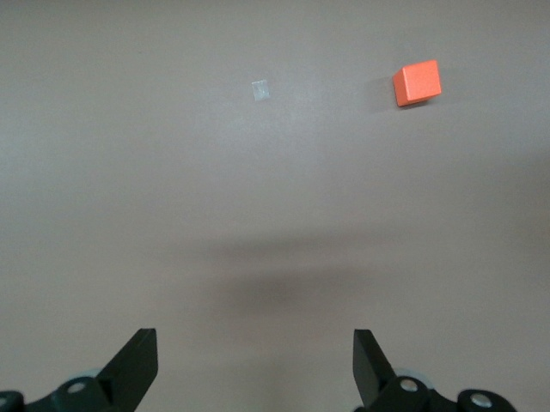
What is the depth value of the surface at (478, 305)?
Options: 0.289 metres | 0.559 metres
0.559 metres
What is the depth value of the surface at (472, 26)?
Options: 0.791 metres | 0.508 metres
0.508 metres
What is the depth value of the surface at (56, 144)?
Options: 0.559 metres | 0.289 metres | 0.149 metres | 1.081 metres
0.559 metres
What is the depth value of the surface at (34, 130)?
Options: 0.914 metres | 0.557 metres | 0.340 metres
0.557 metres
What is the depth value of the surface at (80, 253)?
Options: 1.013 metres | 0.580 metres
0.580 metres
What is the depth value of the surface at (172, 251)?
Options: 0.180 metres | 0.321 metres | 0.101 metres | 0.572 metres
0.572 metres
For this image, determine the depth of the surface at (113, 254).
Options: 0.899 metres | 0.578 metres
0.578 metres
